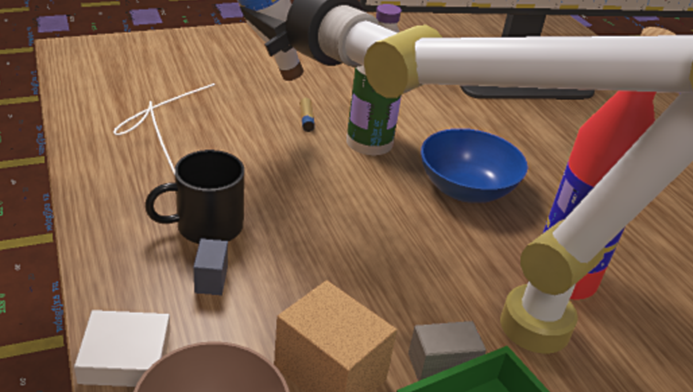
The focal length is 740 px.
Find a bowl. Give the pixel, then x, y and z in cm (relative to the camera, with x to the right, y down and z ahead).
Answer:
[472,165], at (17.0, -4.2, 100.9)

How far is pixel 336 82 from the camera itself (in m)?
1.17

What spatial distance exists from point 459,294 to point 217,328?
26.8 centimetres

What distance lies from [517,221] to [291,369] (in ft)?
1.26

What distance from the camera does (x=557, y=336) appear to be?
2.449 ft

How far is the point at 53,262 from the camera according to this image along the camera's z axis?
6.387ft

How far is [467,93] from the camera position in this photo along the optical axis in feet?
3.86

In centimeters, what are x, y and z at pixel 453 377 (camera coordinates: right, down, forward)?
(9.8, 16.7, 68.3)

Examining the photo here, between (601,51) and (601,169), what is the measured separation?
17.9 cm

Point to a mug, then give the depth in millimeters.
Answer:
(205, 205), 805 millimeters

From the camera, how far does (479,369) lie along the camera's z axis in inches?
27.54

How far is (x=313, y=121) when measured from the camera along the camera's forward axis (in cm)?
104.5

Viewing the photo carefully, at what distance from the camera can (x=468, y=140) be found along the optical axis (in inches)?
39.73

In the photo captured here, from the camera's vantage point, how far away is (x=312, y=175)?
96.8cm

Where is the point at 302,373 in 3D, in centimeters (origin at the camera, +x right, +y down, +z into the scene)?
(-4.1, 16.5, 68.2)

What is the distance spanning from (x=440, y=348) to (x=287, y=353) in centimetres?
14.3
